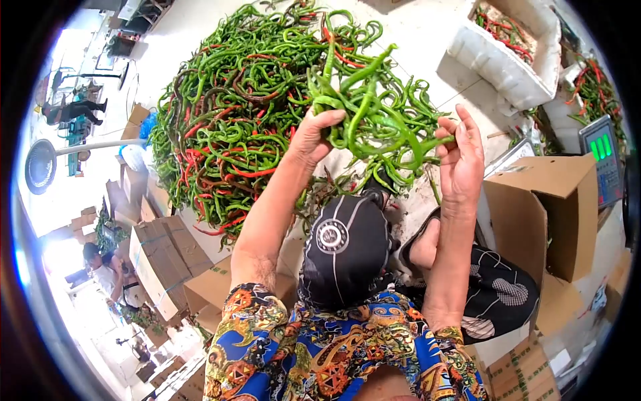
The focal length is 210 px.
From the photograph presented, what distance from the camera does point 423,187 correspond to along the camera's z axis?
60.4cm

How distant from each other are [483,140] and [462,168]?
45.6 cm

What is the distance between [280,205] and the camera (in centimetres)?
34.3

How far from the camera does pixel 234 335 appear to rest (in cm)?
18.6

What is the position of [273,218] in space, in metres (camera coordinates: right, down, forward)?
(-0.090, 0.027, 0.339)

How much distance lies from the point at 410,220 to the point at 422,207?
0.187 feet

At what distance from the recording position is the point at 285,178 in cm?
34.0

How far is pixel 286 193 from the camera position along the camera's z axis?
0.344 meters

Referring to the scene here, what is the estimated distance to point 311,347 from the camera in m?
0.219

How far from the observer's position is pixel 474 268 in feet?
1.100

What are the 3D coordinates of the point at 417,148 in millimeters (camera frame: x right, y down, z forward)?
(119, -70, 242)

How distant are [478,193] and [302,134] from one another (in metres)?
0.287

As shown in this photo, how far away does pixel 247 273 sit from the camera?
290mm

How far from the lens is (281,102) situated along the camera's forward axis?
550mm

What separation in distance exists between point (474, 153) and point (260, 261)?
370 millimetres

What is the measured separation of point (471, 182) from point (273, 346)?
1.070ft

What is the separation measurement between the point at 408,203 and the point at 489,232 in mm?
289

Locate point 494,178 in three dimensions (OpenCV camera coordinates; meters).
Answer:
(0.442, -0.064, 0.404)
